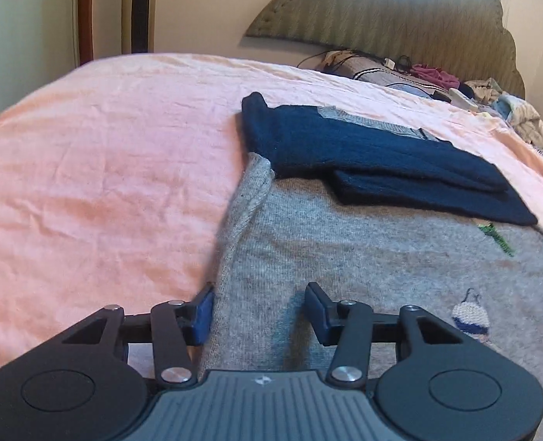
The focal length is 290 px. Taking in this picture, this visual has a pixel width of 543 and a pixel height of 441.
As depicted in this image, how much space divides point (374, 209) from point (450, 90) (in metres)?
1.219

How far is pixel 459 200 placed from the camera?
262 millimetres

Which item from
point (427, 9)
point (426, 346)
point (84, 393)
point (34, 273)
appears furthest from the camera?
point (427, 9)

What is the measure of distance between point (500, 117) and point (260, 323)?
4.331 feet

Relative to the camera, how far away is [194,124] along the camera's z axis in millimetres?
298

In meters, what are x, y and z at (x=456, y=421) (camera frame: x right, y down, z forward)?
(0.037, 0.040, 0.038)

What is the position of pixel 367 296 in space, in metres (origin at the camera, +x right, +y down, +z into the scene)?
(0.059, 0.046, 0.166)

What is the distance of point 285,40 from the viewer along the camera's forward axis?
3.697ft

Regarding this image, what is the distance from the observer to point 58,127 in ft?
0.844

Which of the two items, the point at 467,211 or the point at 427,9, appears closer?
the point at 467,211

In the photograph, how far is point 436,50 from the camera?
1185 mm

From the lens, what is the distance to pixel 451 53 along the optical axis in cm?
119.3

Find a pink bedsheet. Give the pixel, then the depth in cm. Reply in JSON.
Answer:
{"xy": [92, 175], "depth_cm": 20.8}

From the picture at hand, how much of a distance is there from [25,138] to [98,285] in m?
0.246

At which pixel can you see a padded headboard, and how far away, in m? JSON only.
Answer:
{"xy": [383, 19], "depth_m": 1.066}

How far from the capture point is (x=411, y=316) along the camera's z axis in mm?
87

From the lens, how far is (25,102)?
295 mm

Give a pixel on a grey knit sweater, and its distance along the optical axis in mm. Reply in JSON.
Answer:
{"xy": [364, 256], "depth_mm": 190}

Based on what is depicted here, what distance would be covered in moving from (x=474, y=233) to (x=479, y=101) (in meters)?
1.472

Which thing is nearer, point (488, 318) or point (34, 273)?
point (34, 273)
